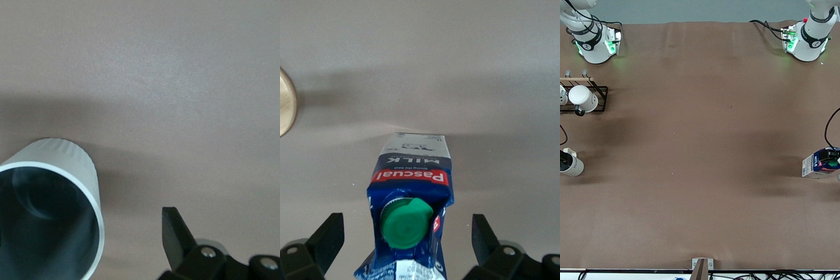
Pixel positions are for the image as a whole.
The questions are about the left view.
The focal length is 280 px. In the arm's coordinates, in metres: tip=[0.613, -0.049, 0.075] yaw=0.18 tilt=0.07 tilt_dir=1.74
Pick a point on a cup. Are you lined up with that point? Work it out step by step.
Cup: at (37, 219)
Spot straight below the gripper: (86, 178)
Gap right in the image ≈ -0.040 m
Gap up in the image ≈ -0.031 m
Image right, in the arm's axes = (cos(yaw), sin(yaw)) = (cos(0.18), sin(0.18)) = (0.984, 0.179)
Image up, in the arm's axes = (-sin(yaw), cos(yaw)) = (-0.179, 0.984)
Move = gap right · image right + gap up · image up = -0.040 · (0.984, 0.179) + (-0.031) · (-0.179, 0.984) = (-0.034, -0.038) m
Goal = tip + move = (0.613, -0.049) + (-0.034, -0.038) = (0.579, -0.087) m
Length of the move = √((-0.034)² + (-0.038)²) = 0.051 m
Lined up (within 0.02 m)? 0.051 ≥ 0.02, so no
